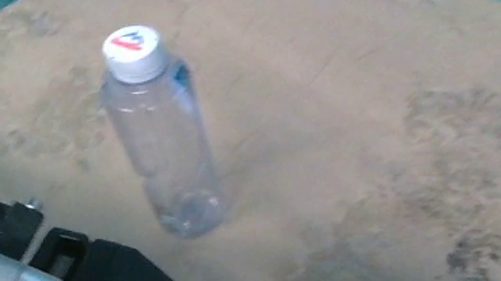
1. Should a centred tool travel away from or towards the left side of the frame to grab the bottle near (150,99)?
towards
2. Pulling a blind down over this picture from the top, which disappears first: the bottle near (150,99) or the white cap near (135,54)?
the white cap
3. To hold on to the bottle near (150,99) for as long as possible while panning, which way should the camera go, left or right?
left
